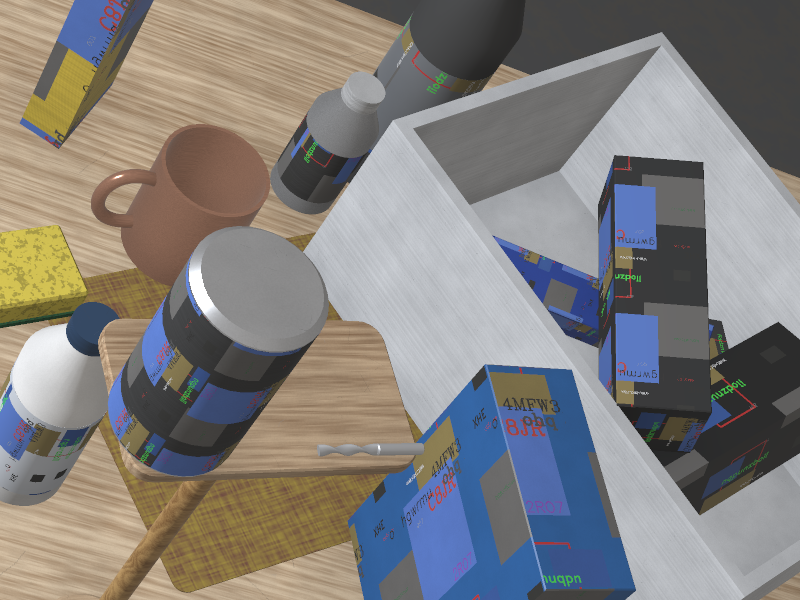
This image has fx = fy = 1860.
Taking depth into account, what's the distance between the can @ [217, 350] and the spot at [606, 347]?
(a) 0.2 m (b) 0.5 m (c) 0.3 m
b
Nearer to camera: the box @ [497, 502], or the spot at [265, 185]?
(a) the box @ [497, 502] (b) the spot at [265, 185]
a
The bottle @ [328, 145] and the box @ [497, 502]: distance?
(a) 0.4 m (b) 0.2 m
a
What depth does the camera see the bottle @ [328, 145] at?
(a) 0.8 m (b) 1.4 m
b
